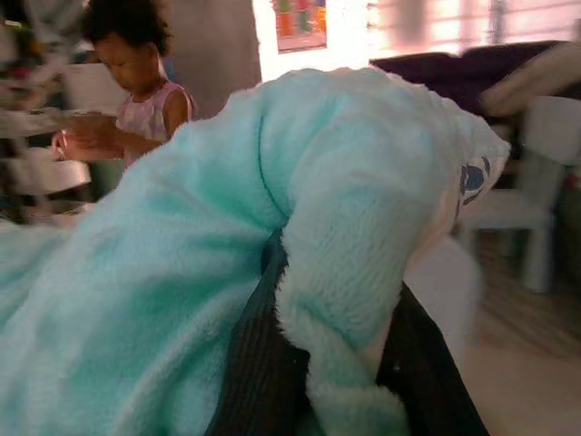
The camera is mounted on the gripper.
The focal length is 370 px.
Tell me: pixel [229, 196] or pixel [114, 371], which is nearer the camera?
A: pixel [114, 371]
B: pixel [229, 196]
A: pixel [114, 371]
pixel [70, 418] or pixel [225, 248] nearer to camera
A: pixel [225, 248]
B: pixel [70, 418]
B: pixel [70, 418]
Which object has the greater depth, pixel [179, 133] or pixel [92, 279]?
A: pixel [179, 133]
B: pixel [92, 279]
A: pixel [179, 133]
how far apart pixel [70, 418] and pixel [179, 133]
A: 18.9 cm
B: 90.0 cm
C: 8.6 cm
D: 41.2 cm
C: 8.6 cm
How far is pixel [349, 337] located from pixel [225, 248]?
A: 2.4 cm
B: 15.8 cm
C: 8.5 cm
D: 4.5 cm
D: 4.5 cm
